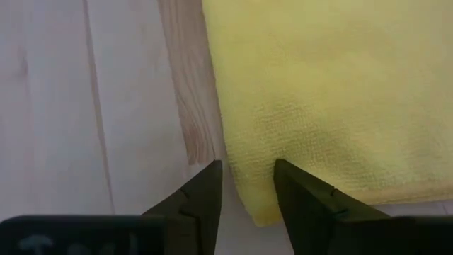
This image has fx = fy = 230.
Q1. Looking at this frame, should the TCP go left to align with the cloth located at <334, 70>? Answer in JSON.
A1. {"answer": false}

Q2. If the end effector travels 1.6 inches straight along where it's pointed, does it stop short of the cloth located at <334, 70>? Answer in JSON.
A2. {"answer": false}

